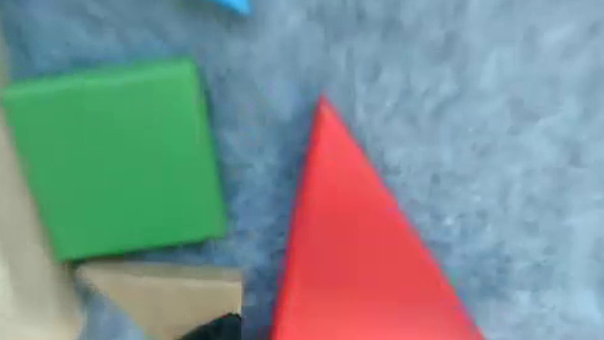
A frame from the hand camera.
The estimated width of the green square is 1.5 inches.
The yellow triangle at pixel (169, 300) appears at a camera distance of 4.9 inches.
